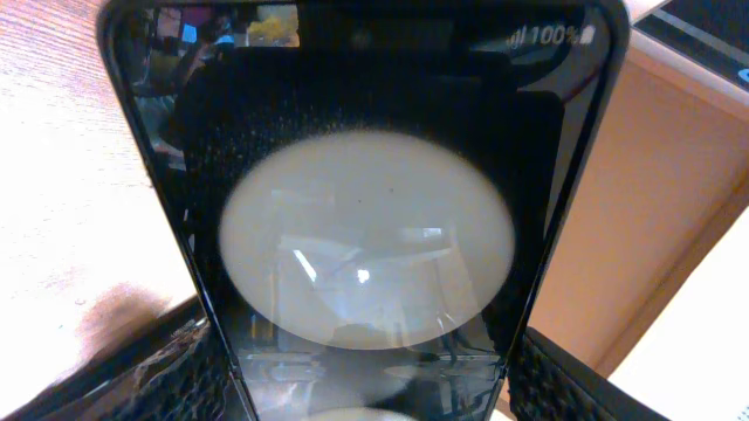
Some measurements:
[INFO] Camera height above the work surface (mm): 171
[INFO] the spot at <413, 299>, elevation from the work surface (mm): 185
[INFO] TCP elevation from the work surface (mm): 182
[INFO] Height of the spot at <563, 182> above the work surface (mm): 196
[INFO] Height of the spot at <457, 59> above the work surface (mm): 167
